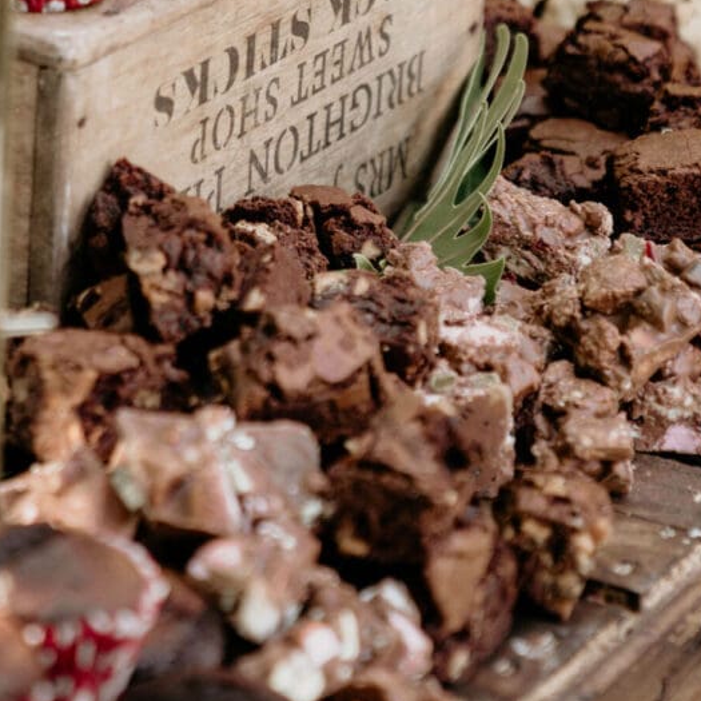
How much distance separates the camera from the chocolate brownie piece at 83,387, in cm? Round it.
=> 88cm from the camera.
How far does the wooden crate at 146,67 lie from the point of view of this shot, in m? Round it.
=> Approximately 0.96m.
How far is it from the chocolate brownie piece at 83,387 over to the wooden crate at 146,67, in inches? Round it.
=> Approximately 5in.
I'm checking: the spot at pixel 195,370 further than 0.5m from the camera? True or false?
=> True
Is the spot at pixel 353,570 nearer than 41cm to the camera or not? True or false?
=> False
